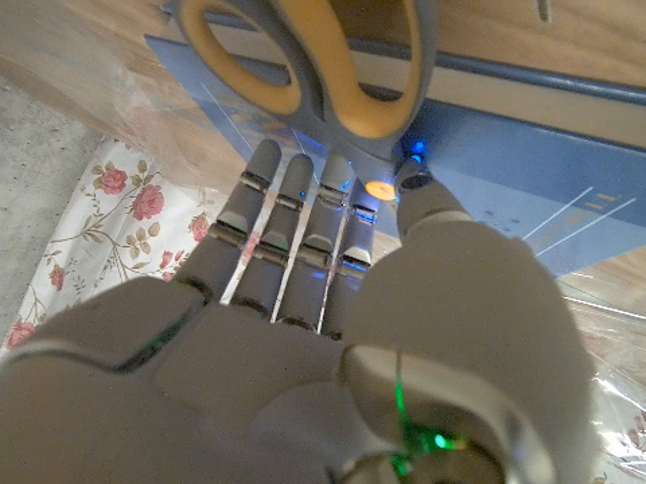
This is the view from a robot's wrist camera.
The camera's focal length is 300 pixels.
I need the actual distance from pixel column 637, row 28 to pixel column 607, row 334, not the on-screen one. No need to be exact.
Measured point to point, pixel column 637, row 28 and pixel column 607, row 334 are 34 cm apart.
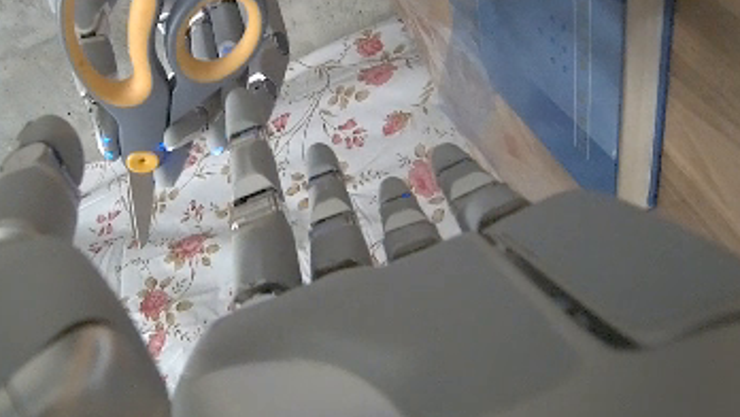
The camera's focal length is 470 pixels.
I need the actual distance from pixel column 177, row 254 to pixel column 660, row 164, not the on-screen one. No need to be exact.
Measured point to point, pixel column 177, row 254 and pixel column 660, row 164 are 67 cm apart.
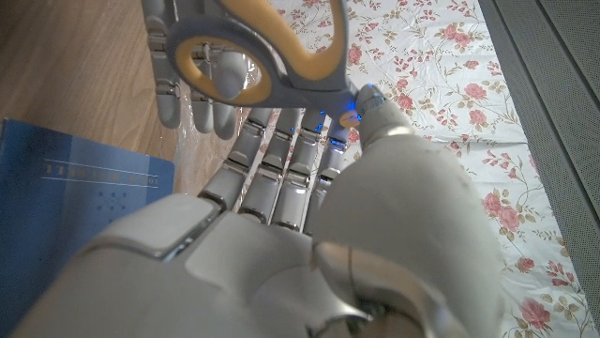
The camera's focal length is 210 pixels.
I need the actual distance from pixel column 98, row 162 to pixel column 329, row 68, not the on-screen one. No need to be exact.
Measured point to point, pixel column 98, row 162 and pixel column 329, row 68 are 24 cm apart.
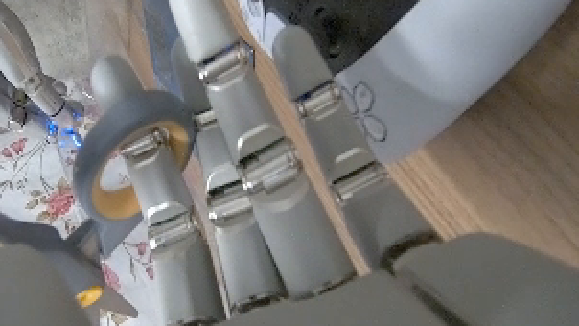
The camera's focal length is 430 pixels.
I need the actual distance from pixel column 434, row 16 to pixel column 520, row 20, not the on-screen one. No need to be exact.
Measured point to point, pixel column 434, row 16 and pixel column 520, row 20 are 2 cm apart.
